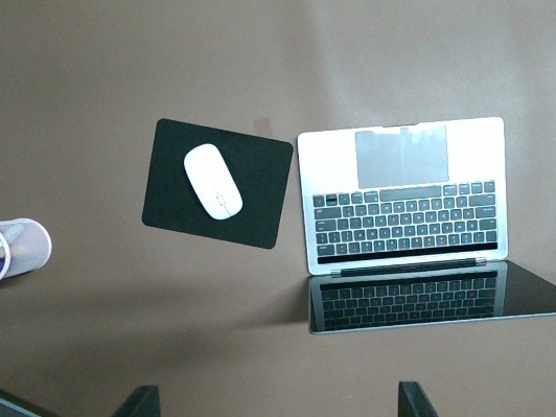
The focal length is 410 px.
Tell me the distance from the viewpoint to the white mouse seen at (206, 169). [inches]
around 22.9 in
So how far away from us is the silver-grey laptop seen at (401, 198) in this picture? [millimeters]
around 597 mm
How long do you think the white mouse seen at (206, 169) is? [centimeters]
around 11.1 cm
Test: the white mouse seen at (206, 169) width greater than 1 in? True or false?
true
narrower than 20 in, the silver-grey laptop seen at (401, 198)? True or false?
true
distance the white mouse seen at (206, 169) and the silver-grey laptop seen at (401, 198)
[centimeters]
around 28.7 cm
